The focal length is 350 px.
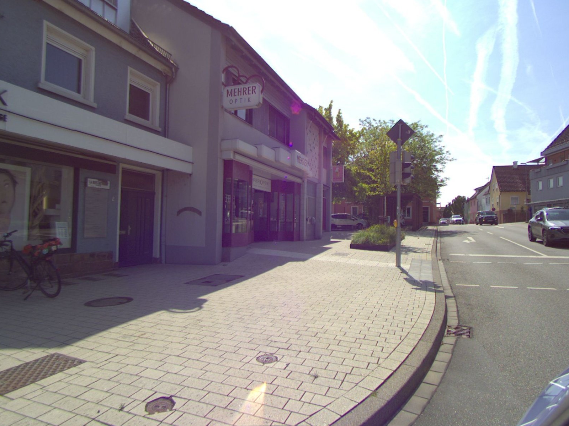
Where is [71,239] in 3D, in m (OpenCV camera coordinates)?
(-4.99, 0.60, 8.18)

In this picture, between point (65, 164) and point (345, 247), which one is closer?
point (65, 164)

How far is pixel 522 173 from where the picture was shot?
2424 inches

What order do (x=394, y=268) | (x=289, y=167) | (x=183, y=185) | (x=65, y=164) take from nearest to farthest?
(x=65, y=164), (x=394, y=268), (x=183, y=185), (x=289, y=167)

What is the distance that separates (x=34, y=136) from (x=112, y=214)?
3.20 meters

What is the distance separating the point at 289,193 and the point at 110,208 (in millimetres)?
8667

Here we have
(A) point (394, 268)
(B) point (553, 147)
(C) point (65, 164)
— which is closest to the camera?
(C) point (65, 164)

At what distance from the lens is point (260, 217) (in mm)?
15231

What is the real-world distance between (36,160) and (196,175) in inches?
165

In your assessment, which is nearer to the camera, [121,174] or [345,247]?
[121,174]

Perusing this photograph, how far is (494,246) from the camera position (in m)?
15.6

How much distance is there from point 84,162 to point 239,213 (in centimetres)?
628

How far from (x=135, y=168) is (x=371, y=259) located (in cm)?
745

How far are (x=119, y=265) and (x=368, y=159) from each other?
80.7 feet

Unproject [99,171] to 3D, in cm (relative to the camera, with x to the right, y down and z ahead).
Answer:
(-467, -101, 879)

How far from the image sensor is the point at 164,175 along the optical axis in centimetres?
1095

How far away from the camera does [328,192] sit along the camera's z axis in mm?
18522

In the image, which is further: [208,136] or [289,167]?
[289,167]

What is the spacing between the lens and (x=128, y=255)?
9944mm

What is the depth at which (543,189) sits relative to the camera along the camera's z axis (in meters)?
47.9

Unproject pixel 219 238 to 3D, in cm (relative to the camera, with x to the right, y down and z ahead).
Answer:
(-191, 70, 1024)

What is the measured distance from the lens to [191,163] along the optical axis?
10543 millimetres

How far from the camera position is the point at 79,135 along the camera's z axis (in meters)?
7.23
